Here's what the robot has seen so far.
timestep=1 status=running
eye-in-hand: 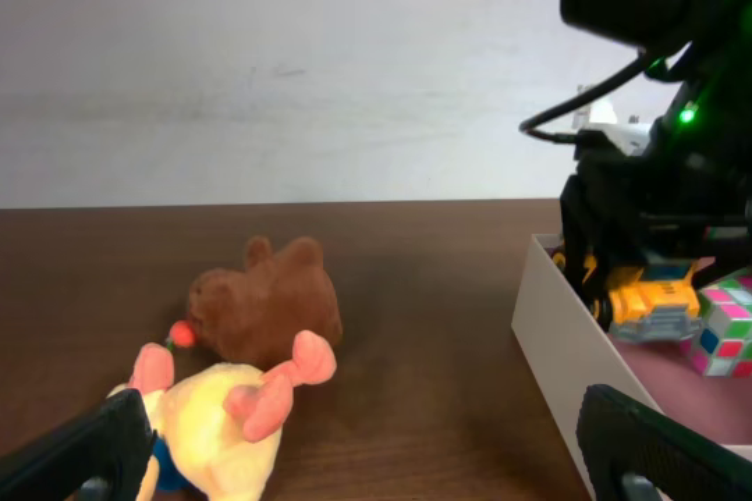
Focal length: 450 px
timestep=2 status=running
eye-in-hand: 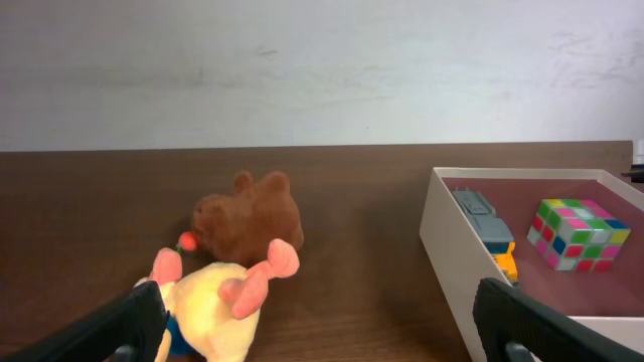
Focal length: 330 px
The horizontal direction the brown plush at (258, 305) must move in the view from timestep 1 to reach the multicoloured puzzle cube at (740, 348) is right.
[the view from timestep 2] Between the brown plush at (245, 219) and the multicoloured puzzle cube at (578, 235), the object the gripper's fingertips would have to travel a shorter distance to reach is the brown plush.
